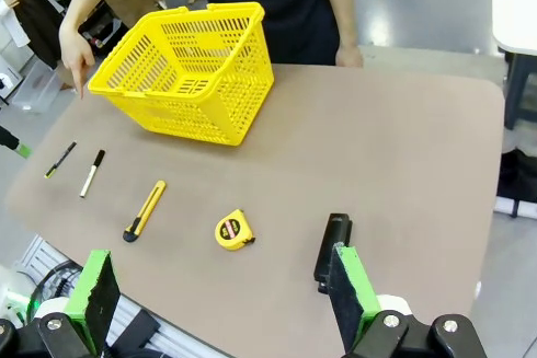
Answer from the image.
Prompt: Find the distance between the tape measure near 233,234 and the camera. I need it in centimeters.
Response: The camera is 64.8 centimeters from the tape measure near 233,234.

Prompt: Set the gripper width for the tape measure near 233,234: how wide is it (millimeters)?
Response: I'd put it at 60 millimeters.

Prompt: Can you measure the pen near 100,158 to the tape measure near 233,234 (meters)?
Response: 0.475 meters

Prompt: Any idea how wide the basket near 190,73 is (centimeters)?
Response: The basket near 190,73: about 39.9 centimeters.

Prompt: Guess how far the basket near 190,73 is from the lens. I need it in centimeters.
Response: The camera is 100.1 centimeters from the basket near 190,73.

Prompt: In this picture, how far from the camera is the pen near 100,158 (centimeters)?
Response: Maybe 97.9 centimeters.

